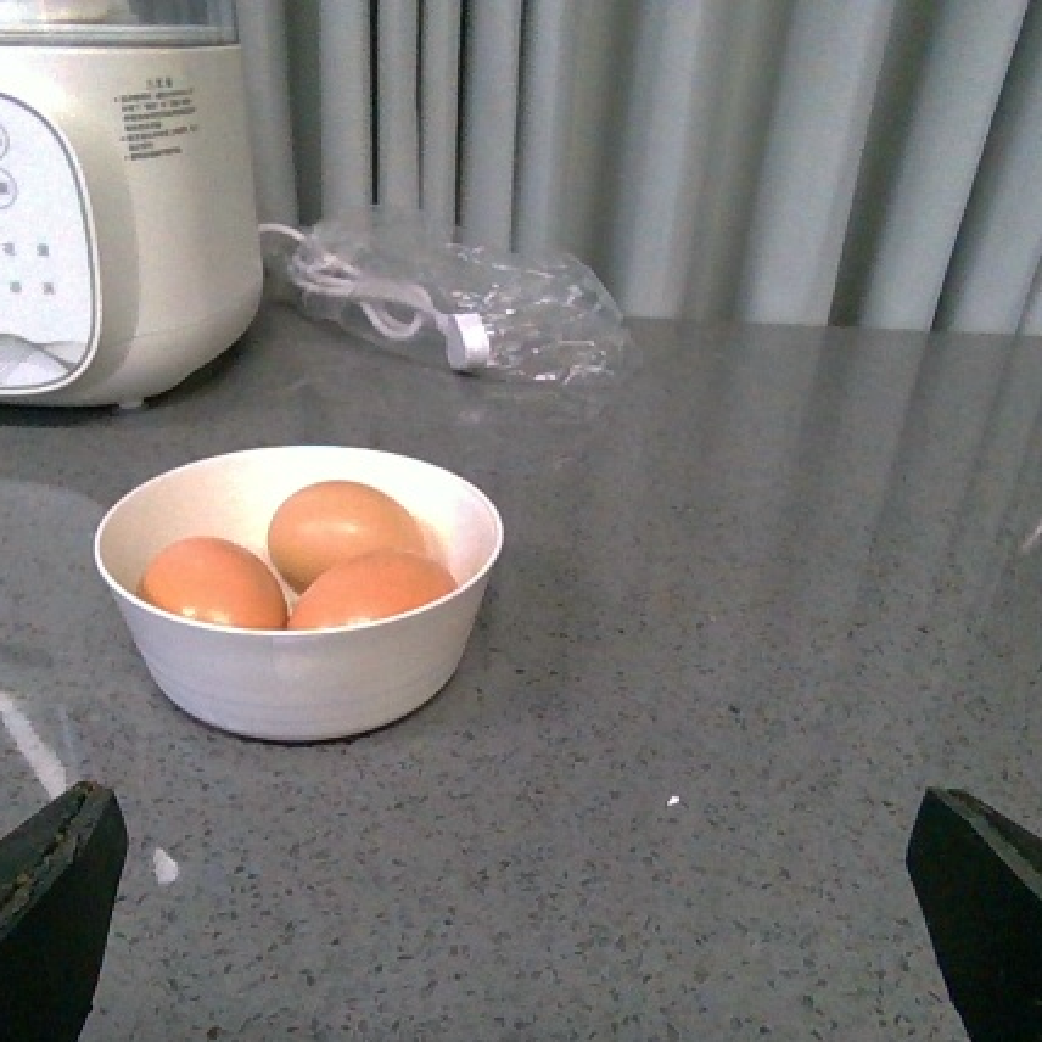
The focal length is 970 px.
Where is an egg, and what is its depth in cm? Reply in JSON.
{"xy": [205, 578], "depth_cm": 26.8}
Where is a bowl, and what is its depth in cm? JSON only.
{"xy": [259, 682], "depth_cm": 24.9}
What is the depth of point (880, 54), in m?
0.600
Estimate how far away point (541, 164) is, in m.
0.636
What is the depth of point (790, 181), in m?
0.649
